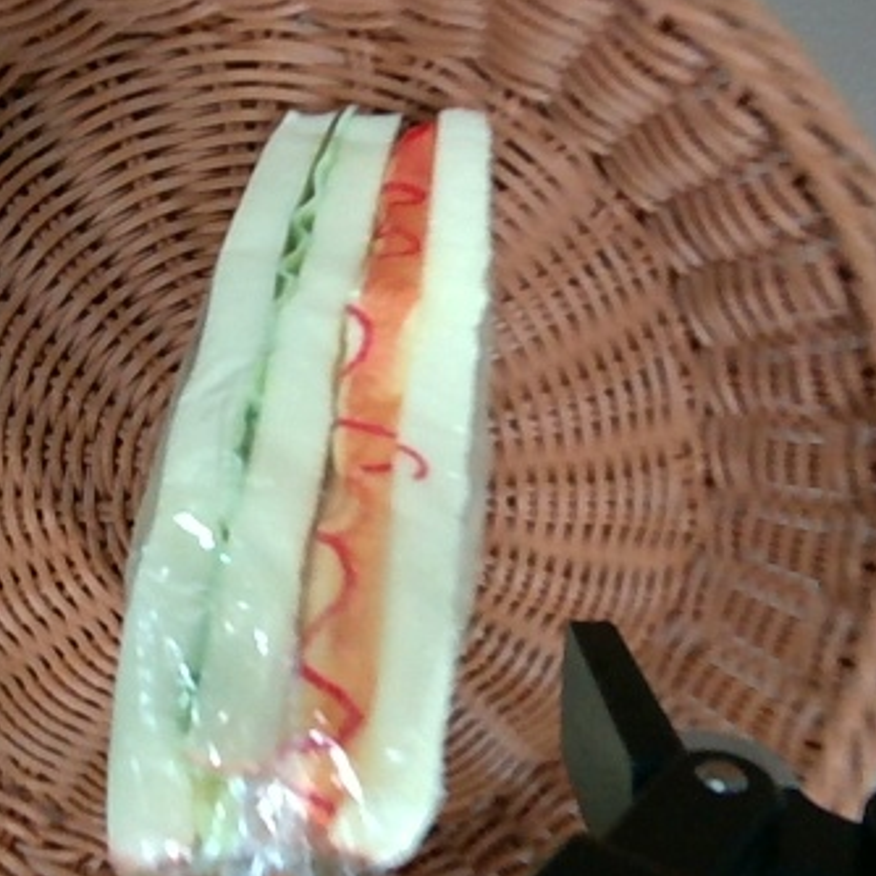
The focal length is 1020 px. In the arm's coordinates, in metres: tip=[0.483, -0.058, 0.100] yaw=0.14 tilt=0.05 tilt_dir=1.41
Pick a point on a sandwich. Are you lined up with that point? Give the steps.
Sandwich: pixel (321, 502)
Spot straight below the gripper: (291, 659)
Offset right in the picture ~ 0.005 m
Offset up in the picture ~ 0.026 m
Picture right, in the arm's axes = (cos(yaw), sin(yaw)) = (cos(0.14), sin(0.14)) = (0.990, 0.140)
Picture up, in the arm's axes = (-sin(yaw), cos(yaw)) = (-0.140, 0.990)
Move = offset right * picture right + offset up * picture up = 0.005 * (0.990, 0.140) + 0.026 * (-0.140, 0.990) = (0.001, 0.026) m
New position = tip + move = (0.483, -0.058) + (0.001, 0.026) = (0.484, -0.032) m
Distance to move = sqrt(0.001**2 + 0.026**2) = 0.026 m
Lined up (within 0.02 m)? 0.026 >= 0.02, so no
